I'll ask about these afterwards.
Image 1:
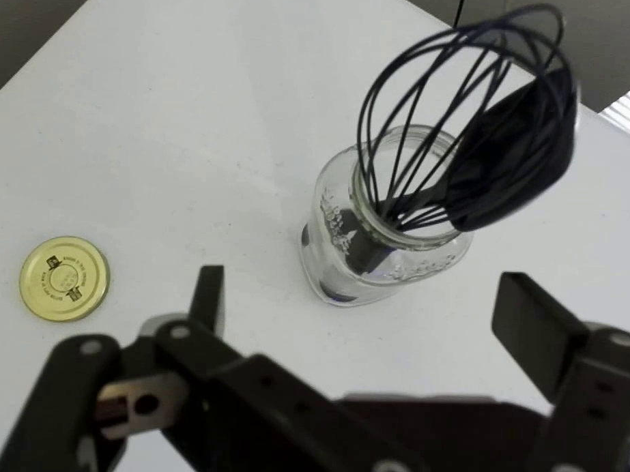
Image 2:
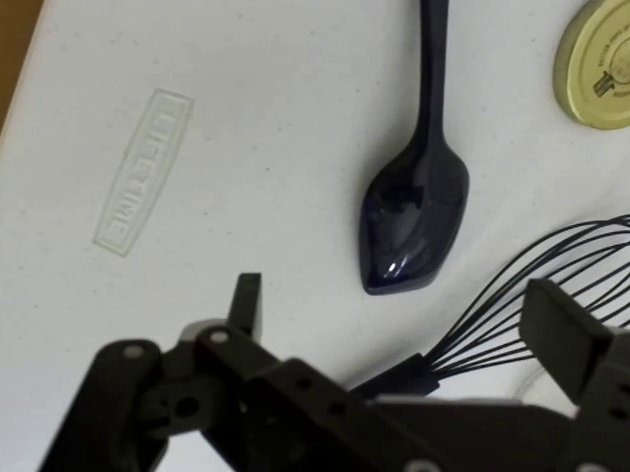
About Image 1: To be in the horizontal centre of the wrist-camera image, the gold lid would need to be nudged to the right.
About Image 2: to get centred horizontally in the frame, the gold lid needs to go left.
